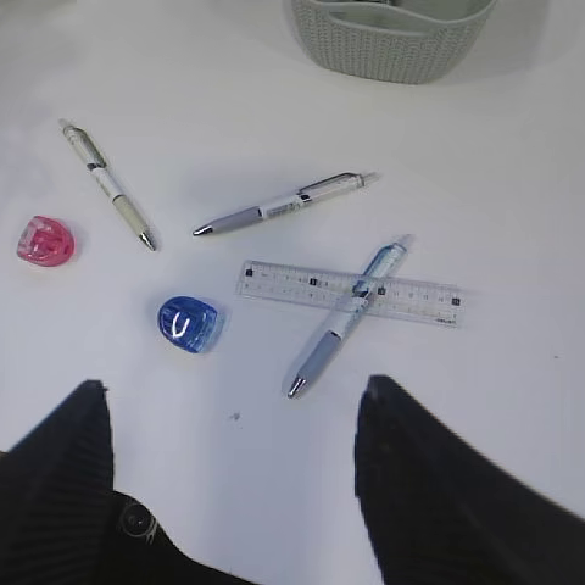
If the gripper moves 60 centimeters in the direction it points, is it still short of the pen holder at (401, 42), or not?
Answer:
No.
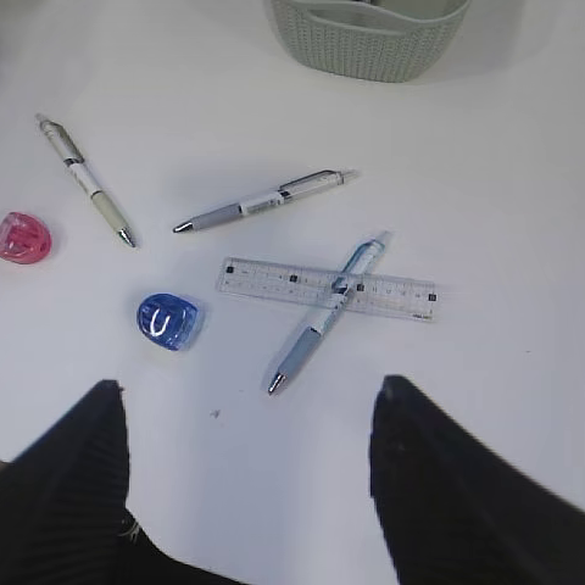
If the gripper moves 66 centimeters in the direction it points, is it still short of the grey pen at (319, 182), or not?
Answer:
No.
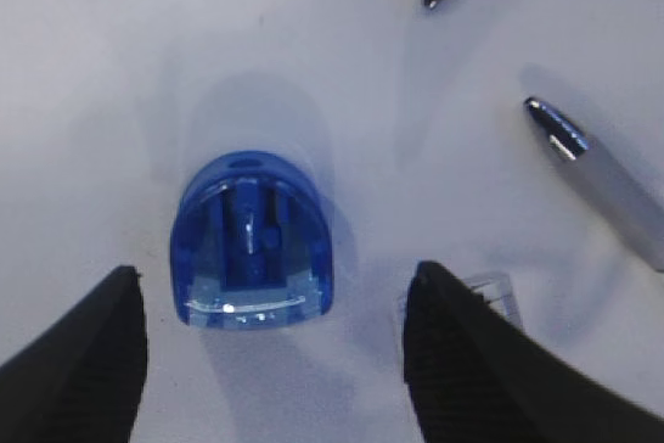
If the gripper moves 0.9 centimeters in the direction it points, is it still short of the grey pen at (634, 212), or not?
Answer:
Yes.
